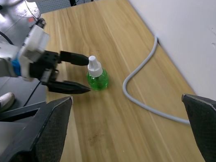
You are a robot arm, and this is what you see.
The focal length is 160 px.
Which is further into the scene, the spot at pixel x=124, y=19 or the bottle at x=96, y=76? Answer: The spot at pixel x=124, y=19
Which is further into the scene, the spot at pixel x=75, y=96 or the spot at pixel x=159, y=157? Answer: The spot at pixel x=75, y=96
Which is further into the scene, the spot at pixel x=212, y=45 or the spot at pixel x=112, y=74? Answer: The spot at pixel x=112, y=74
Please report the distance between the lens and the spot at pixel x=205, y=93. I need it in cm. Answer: 28.4 cm
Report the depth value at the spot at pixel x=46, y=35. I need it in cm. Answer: 26.7 cm
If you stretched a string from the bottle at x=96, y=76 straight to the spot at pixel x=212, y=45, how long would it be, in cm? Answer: 20.7 cm
